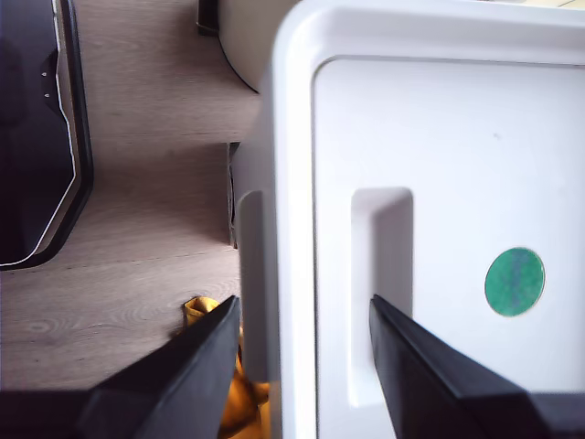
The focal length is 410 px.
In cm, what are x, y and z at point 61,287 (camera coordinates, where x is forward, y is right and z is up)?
(78.5, -44.4, -12.8)

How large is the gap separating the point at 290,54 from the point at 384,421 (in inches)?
7.03

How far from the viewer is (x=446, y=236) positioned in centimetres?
20.7

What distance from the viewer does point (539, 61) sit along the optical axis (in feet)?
0.68

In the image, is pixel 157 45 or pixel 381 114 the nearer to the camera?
pixel 381 114

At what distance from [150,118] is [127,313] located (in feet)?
1.25

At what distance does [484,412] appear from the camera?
66 mm

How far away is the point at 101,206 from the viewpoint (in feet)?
2.56

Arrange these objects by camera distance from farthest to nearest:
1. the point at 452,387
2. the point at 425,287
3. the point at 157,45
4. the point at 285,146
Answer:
the point at 157,45
the point at 425,287
the point at 285,146
the point at 452,387

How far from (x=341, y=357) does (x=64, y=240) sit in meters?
0.70

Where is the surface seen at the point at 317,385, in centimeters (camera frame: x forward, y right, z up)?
(19.8, 0.9, -7.9)

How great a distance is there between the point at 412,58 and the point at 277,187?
0.09m

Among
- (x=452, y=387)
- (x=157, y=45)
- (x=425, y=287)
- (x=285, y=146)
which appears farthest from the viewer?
(x=157, y=45)

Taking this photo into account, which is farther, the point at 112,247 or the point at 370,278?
the point at 112,247

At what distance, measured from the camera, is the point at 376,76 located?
0.613 ft

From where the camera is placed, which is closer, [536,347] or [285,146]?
[285,146]

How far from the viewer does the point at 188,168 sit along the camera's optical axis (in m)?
0.81

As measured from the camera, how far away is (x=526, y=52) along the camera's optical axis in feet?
0.67

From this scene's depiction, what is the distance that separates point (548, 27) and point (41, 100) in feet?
2.23

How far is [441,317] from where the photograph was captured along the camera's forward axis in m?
0.21

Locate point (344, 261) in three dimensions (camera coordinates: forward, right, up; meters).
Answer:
(0.193, 0.021, -0.019)

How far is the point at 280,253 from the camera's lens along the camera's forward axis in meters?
0.17
